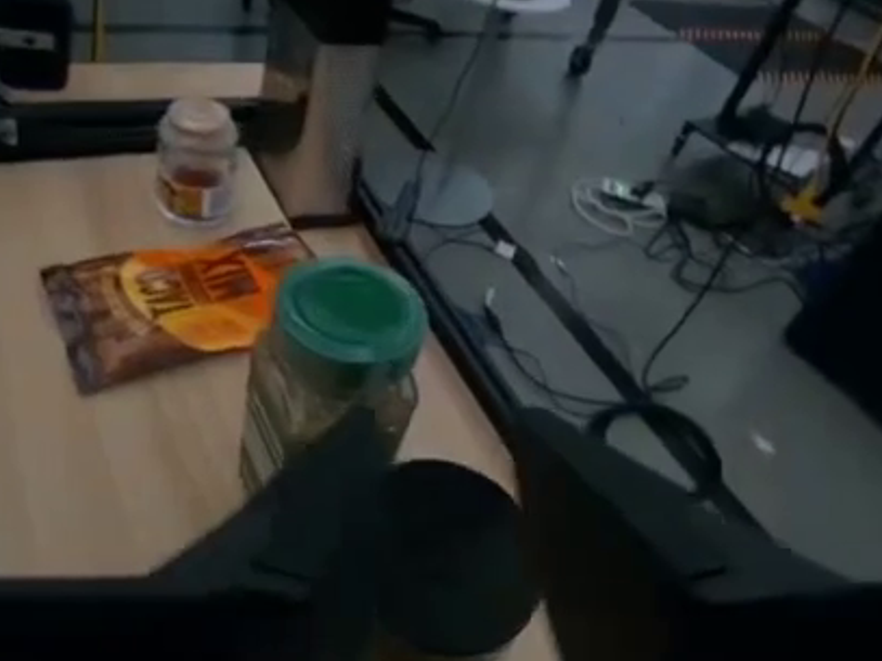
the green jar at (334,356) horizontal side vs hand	left
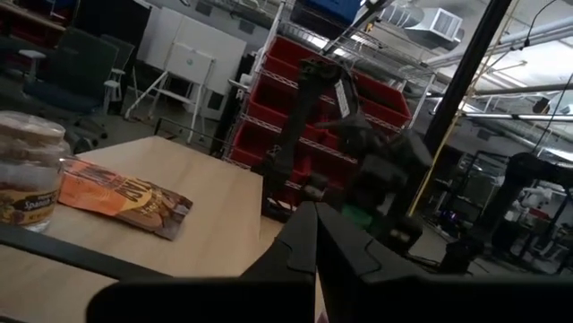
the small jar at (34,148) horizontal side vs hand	left
